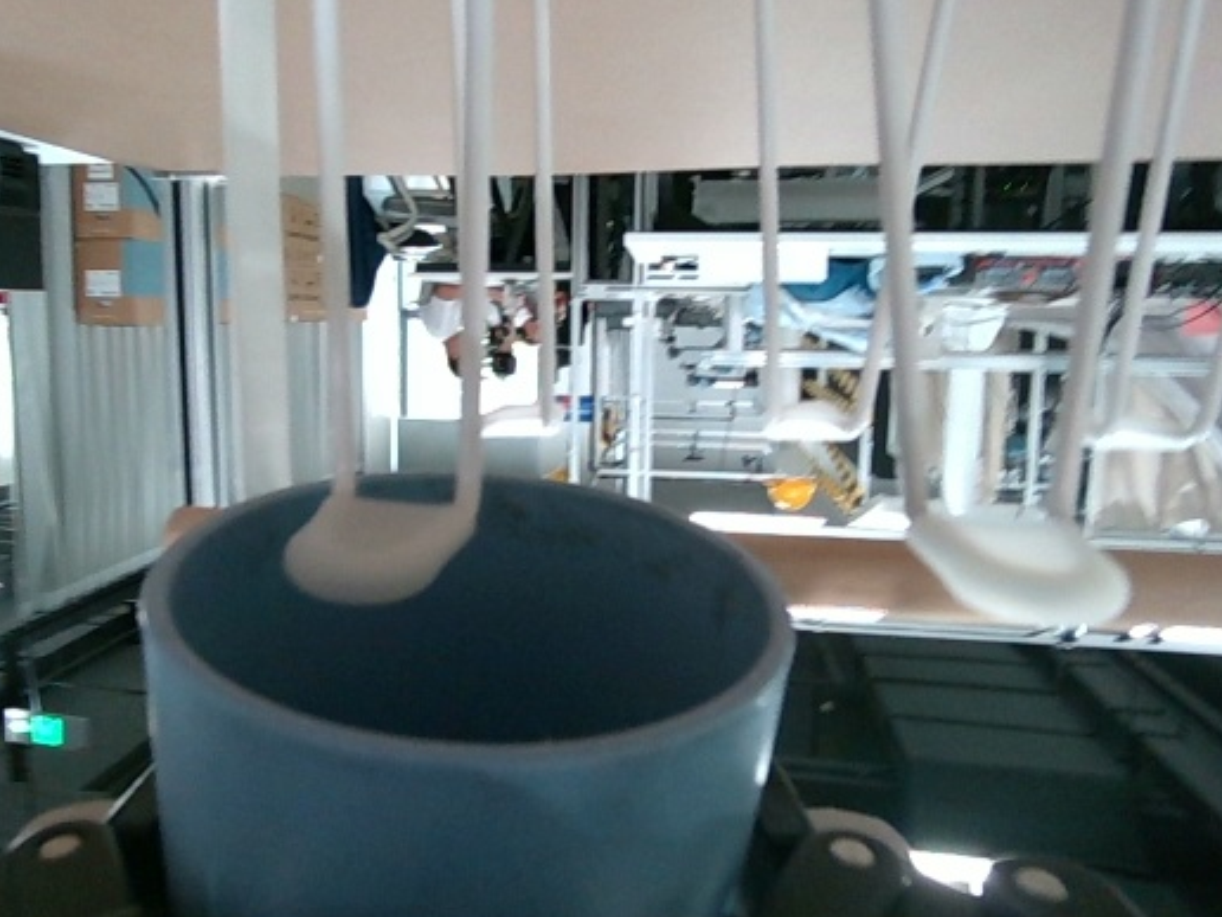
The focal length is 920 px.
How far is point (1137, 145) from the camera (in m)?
0.632
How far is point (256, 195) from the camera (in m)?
0.156
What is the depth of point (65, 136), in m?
0.675
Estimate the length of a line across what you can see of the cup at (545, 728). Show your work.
Real size: about 6.5 cm
Edges: (150, 728), (775, 728)
Apparent size = 775 - 150 = 625 px
